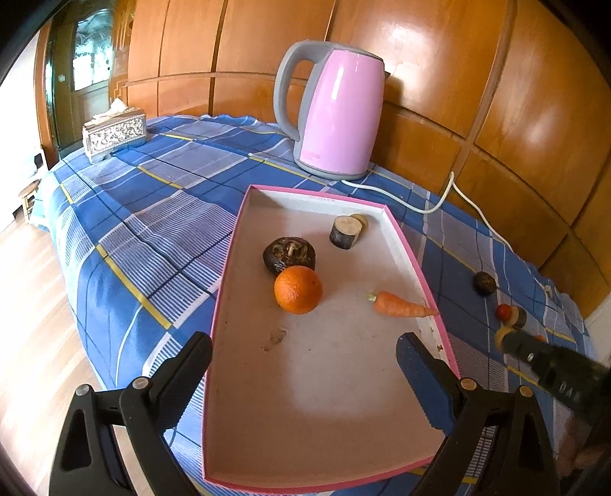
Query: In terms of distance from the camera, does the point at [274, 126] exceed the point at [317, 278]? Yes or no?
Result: yes
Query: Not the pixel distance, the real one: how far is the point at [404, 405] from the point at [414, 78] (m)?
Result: 0.570 meters
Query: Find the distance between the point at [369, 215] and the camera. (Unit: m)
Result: 0.303 meters
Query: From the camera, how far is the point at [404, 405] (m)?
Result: 0.150 meters
